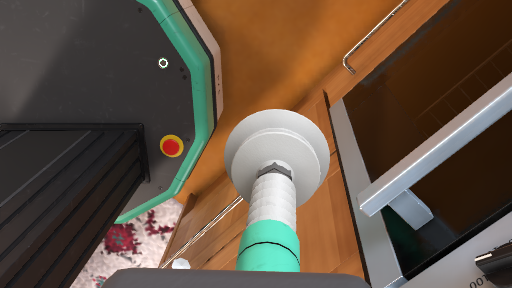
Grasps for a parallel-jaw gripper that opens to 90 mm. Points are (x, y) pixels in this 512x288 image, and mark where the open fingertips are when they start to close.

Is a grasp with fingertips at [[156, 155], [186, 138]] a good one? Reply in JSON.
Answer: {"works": false, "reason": "slips"}

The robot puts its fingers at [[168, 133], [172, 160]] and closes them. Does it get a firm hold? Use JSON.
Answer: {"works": true}

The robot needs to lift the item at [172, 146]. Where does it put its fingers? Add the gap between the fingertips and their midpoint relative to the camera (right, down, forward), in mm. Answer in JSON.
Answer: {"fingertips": [[170, 157], [171, 135]], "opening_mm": 49, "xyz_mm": [-169, 5, 889]}

